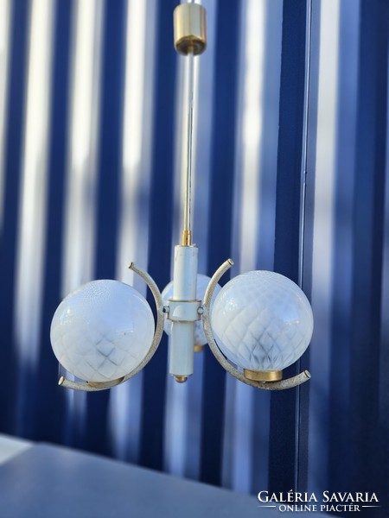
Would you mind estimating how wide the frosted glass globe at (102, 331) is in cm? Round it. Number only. 15
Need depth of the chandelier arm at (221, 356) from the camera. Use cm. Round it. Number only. 83
